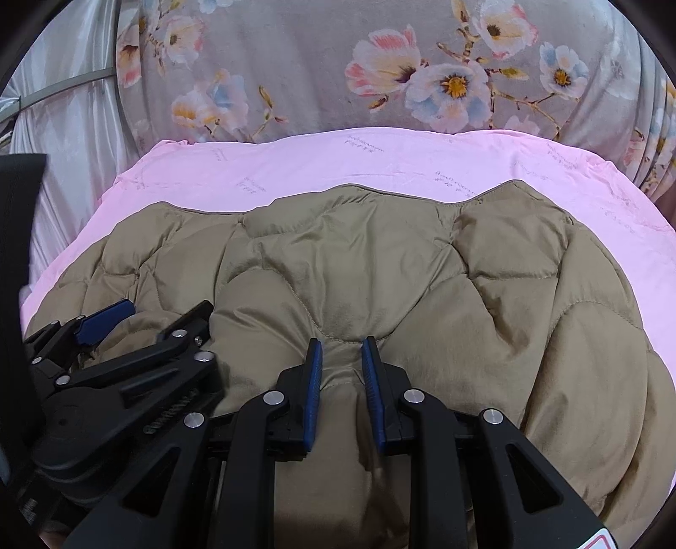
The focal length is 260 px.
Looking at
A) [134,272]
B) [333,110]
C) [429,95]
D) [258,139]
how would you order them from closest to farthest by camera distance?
[134,272] → [429,95] → [333,110] → [258,139]

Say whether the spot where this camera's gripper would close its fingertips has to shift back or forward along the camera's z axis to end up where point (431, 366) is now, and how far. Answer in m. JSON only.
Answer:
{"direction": "back", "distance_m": 0.032}

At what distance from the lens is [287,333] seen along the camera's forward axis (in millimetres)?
120

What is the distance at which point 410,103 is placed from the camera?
1.650 ft

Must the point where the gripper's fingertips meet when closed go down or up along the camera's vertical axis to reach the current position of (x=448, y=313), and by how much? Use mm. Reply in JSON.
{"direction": "up", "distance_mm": 23}

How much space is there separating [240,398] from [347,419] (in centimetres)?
4.6

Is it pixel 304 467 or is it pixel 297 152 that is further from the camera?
pixel 297 152

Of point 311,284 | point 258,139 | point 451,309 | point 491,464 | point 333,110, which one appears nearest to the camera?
point 491,464

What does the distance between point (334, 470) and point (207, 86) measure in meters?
0.810

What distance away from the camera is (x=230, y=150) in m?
0.562

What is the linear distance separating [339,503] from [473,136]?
0.692 m

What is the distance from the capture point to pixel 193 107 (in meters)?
0.539

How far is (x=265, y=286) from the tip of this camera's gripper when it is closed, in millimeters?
53

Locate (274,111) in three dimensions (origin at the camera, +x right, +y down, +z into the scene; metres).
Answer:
(-0.168, -0.448, 0.557)

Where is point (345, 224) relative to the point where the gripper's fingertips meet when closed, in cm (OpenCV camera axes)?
(0.2, -7.2, 2.5)

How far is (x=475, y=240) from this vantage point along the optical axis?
136mm

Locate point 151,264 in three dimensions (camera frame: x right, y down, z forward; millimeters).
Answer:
(-152, -16, 172)

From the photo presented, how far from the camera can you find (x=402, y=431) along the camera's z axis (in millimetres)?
65

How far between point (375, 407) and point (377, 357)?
27 millimetres

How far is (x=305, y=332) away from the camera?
0.124 metres

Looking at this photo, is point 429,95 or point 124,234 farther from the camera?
point 429,95

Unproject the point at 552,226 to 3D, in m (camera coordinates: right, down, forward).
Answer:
(0.130, -0.035, 0.117)

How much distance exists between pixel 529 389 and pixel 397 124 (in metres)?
0.655

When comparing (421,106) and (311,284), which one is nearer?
(311,284)

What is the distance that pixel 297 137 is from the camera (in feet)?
1.911

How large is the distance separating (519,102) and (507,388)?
0.695 metres

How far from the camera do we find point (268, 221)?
165 mm
